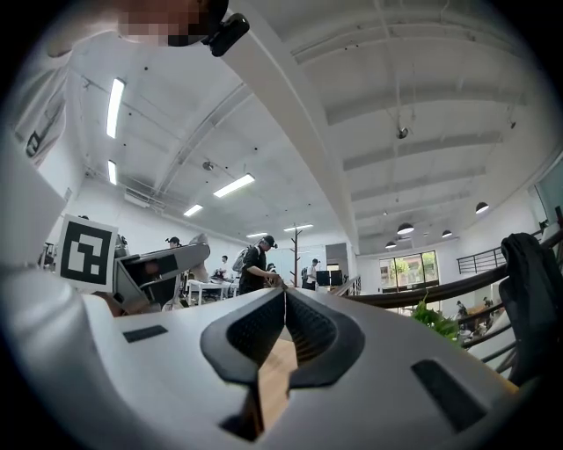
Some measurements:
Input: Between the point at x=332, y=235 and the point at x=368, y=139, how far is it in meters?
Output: 4.22 metres
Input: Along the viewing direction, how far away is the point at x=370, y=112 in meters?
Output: 1.68 metres
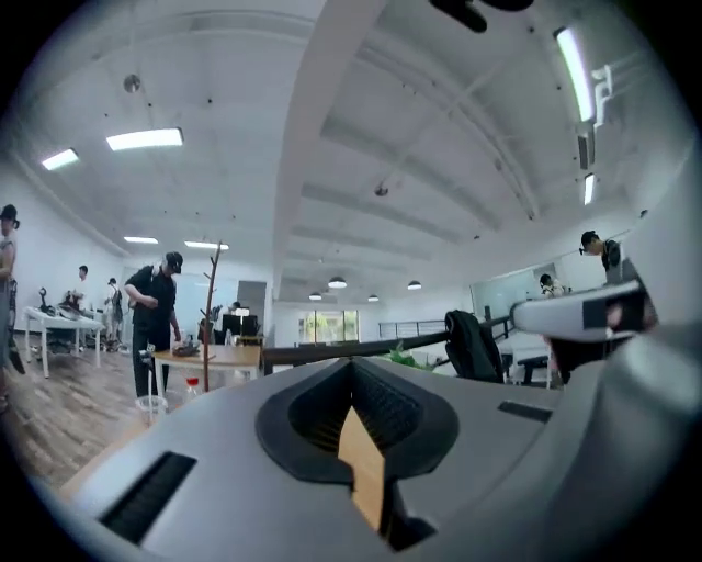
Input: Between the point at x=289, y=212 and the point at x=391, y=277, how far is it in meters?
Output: 7.44 metres
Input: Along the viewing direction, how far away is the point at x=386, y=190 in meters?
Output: 2.24 metres
